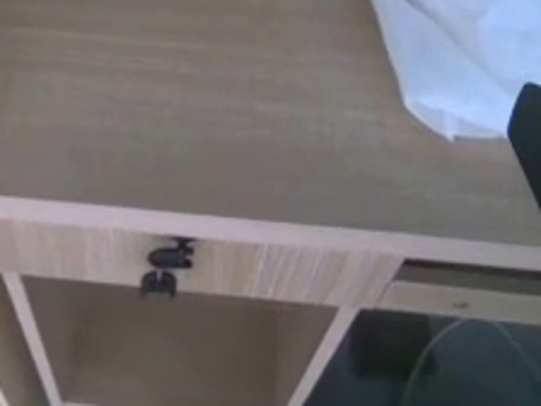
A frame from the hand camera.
am i right that the surface at (39,88) is further from camera than the surface at (10,286)
Yes or no?
No
Is the surface at (484,395) in front of the surface at (124,131), as seen from the camera? Yes or no?
No
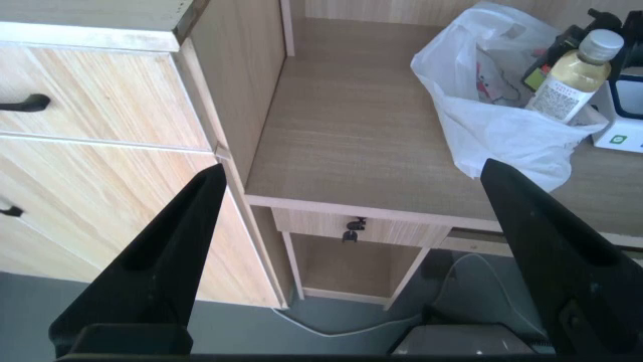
am i right that the surface at (56,251) is further from camera than the surface at (464,34)
Yes or no?
Yes
Is the surface at (315,303) in front of the surface at (440,113), as seen from the camera? Yes or no?
No
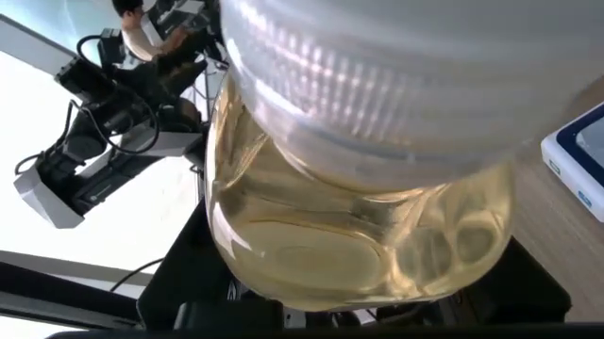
am i right that the surface at (524,174) is further from camera than the surface at (569,240)
Yes or no?
Yes
